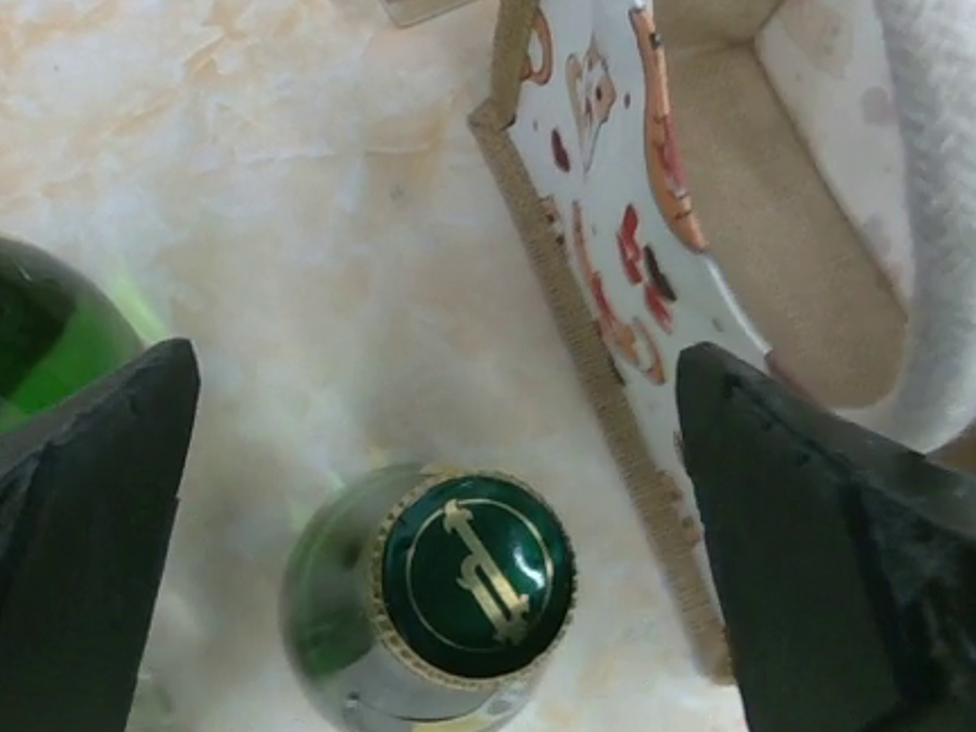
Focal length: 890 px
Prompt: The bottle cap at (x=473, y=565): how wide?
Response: 1.0 inches

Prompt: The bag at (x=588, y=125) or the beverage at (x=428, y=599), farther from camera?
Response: the bag

